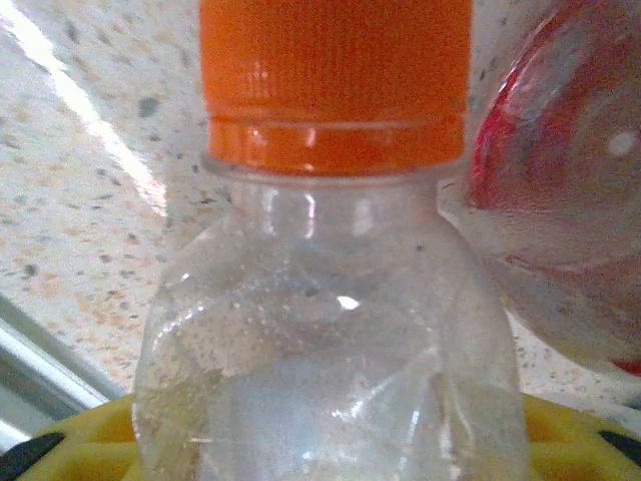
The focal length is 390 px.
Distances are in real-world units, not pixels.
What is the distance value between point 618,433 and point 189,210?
0.314ft

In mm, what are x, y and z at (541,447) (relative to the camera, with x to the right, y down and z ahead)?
(32, 30, 57)

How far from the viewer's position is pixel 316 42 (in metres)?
0.07

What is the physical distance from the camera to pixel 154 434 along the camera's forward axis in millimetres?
63

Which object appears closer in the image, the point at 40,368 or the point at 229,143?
the point at 229,143

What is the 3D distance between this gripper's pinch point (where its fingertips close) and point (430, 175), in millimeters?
57

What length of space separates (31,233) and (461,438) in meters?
0.10

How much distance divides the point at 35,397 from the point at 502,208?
0.524ft

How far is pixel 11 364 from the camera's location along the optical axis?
0.13m

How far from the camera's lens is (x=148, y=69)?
0.08 m

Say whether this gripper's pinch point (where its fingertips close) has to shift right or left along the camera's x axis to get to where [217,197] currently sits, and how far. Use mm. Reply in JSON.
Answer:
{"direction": "left", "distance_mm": 27}

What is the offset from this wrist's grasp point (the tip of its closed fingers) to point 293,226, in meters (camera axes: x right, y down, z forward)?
(-0.008, -0.039, 0.001)

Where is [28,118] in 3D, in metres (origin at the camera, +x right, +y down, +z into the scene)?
(-0.063, -0.027, 0.083)

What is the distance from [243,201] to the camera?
0.308 ft

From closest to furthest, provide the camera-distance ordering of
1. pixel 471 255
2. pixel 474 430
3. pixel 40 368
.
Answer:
pixel 474 430 < pixel 471 255 < pixel 40 368

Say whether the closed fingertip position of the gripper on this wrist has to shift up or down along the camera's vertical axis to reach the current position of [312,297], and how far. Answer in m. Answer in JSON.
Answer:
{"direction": "up", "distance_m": 0.023}

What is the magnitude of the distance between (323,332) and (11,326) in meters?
0.11

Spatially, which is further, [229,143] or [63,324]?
[63,324]

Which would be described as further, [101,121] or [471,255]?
[471,255]

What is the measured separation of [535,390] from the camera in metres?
0.14

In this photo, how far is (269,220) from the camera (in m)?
0.09

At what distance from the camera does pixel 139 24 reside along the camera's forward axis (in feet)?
0.25

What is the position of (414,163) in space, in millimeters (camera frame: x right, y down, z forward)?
(20, -18, 87)

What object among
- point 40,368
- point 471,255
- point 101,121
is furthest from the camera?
point 40,368

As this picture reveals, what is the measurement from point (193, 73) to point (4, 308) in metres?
0.10

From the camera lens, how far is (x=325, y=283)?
0.09m
